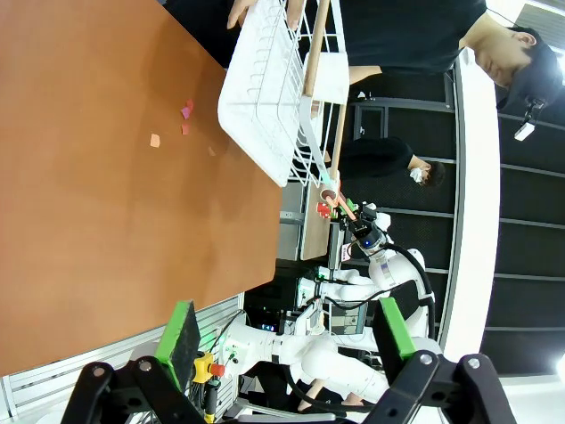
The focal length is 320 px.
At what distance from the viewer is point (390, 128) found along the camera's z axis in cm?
373.6

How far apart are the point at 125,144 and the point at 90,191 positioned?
0.321ft

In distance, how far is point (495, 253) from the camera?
308.9 cm

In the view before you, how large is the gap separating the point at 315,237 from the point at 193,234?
5.707 feet

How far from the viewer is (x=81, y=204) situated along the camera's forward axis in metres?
0.376

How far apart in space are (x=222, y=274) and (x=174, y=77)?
1.664 ft

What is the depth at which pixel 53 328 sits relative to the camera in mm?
324

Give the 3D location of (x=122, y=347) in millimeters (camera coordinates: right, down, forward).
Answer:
(-320, 270, 551)

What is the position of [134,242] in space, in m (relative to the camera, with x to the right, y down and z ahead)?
(-0.243, 0.050, 0.489)

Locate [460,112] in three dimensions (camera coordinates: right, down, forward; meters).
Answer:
(2.124, -1.197, 3.342)

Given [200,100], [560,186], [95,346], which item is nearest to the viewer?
[95,346]

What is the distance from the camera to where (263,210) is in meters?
1.117

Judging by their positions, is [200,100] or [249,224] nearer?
[200,100]

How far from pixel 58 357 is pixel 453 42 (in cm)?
102.8

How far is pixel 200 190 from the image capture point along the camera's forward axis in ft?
2.279

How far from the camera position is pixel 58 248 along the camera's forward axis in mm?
339

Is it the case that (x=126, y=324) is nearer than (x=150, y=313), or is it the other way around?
(x=126, y=324)

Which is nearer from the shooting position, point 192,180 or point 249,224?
point 192,180

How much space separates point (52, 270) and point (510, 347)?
14.317 ft

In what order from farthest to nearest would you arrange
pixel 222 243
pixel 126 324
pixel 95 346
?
pixel 222 243, pixel 126 324, pixel 95 346

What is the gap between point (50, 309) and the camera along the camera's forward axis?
322 millimetres

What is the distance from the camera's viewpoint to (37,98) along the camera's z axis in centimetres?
28.3

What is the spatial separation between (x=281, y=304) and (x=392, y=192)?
2162 mm
